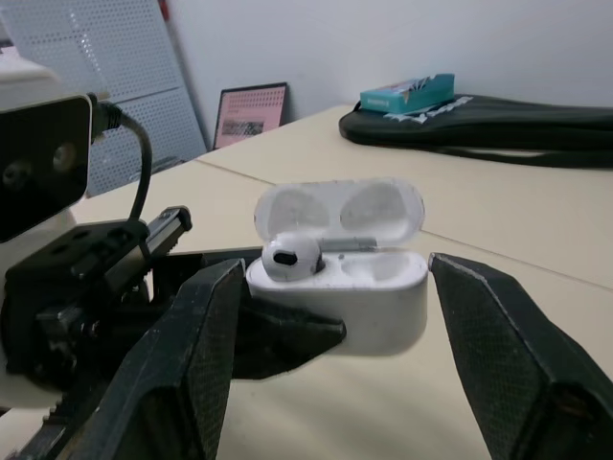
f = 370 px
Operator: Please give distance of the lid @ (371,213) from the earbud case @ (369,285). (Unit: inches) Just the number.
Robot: 1.1
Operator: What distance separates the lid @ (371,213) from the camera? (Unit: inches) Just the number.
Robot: 4.7
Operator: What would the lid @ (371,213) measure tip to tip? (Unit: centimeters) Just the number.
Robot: 5.5
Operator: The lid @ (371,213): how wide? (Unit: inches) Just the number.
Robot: 0.8
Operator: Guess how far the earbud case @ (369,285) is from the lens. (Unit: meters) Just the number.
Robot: 0.102
